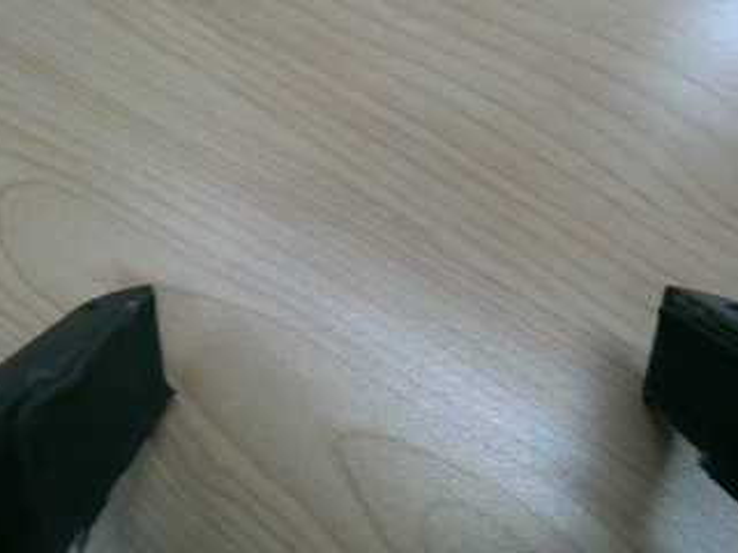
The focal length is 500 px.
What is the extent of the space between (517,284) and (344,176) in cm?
4.7

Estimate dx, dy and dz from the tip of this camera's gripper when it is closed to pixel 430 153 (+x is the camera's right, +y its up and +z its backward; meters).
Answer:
(0.008, 0.037, -0.011)

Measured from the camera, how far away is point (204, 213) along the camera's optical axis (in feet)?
0.377

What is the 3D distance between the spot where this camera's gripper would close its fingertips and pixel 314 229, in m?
0.025

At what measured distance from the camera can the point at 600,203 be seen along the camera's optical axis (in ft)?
0.387

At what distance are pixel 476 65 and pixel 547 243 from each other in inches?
2.25

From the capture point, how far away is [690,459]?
0.305 feet

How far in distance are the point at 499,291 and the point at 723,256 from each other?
0.052m

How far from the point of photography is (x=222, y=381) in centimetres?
9.8

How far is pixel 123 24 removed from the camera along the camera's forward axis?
14.4cm

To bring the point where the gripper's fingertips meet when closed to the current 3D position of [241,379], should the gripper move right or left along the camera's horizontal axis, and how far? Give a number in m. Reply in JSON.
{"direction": "left", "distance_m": 0.032}

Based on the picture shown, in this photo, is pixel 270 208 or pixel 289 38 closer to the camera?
pixel 270 208

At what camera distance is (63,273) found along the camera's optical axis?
4.23 inches

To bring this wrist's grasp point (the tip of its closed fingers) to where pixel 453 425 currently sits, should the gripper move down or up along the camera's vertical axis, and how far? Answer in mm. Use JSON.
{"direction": "down", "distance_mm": 22}

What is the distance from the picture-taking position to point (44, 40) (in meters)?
0.141

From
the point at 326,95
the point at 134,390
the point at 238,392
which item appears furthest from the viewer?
the point at 326,95

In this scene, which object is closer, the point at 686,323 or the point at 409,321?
the point at 686,323

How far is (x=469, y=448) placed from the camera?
93 mm

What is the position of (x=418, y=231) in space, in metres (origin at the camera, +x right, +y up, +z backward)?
(0.011, 0.010, -0.114)

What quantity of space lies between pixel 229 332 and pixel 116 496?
0.116ft

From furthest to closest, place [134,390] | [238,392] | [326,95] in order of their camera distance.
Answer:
[326,95], [238,392], [134,390]

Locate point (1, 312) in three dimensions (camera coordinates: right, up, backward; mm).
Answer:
(-78, -8, -103)

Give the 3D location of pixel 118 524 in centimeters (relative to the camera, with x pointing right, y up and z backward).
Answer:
(-4.4, -4.3, -8.6)

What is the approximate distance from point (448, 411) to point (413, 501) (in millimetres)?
17

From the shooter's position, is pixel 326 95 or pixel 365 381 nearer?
pixel 365 381

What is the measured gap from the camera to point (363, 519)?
8.7 centimetres

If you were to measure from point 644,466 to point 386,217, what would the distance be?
0.071m
